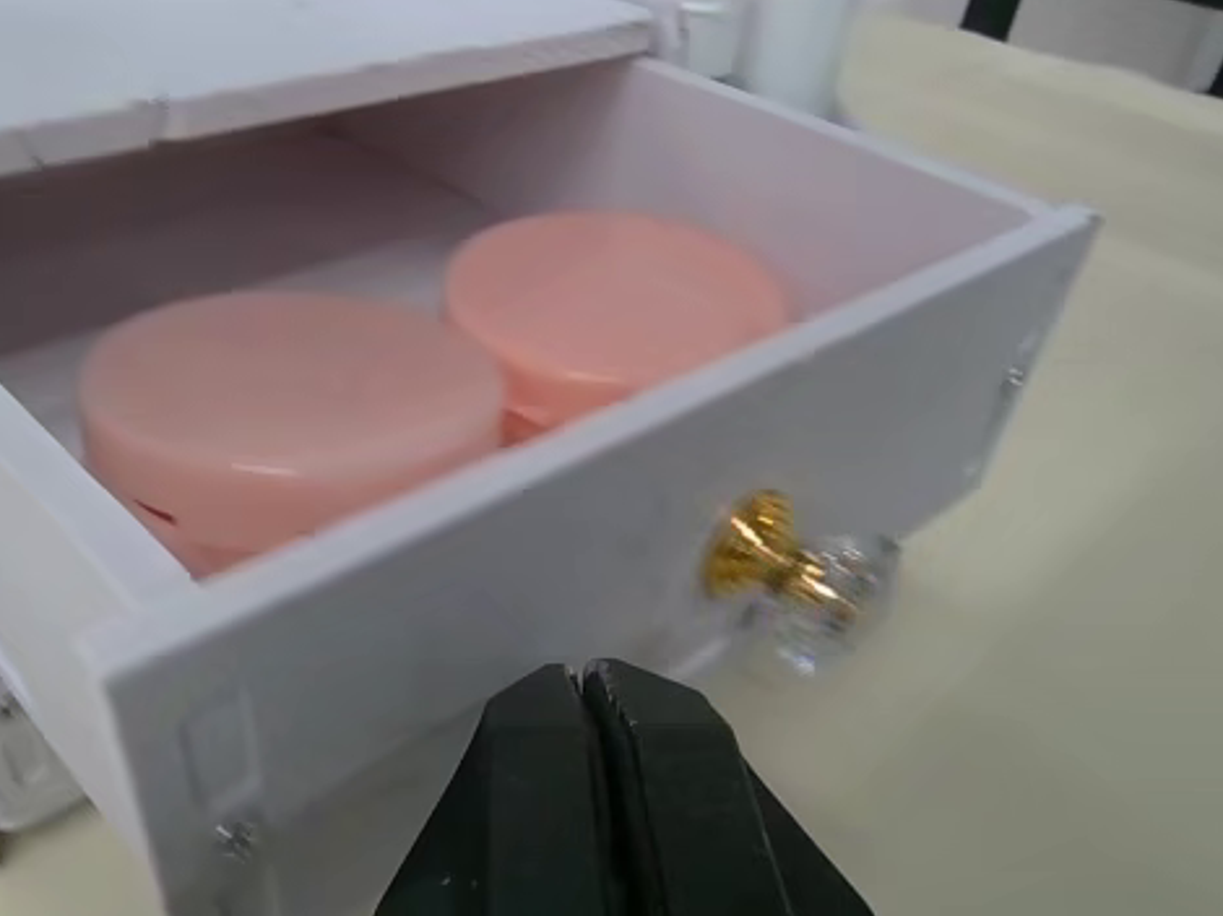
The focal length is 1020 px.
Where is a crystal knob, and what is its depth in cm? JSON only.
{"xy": [820, 594], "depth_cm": 11.1}
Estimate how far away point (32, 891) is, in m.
0.182
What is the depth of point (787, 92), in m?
0.257
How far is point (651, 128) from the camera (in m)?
0.179
